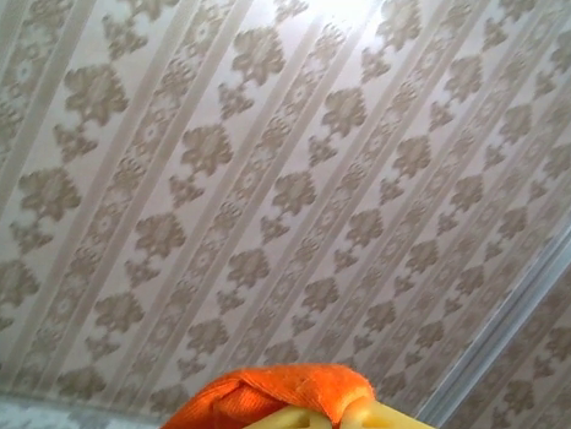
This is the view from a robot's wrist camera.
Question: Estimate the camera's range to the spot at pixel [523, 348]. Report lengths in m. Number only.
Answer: 0.904

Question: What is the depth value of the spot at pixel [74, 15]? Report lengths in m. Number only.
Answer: 0.535

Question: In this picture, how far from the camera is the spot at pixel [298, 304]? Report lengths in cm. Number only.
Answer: 78.5

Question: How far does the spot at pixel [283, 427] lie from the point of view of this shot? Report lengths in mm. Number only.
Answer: 76

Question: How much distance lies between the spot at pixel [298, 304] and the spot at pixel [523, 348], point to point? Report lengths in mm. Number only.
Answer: 487

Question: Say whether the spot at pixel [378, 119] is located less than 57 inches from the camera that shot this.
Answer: yep

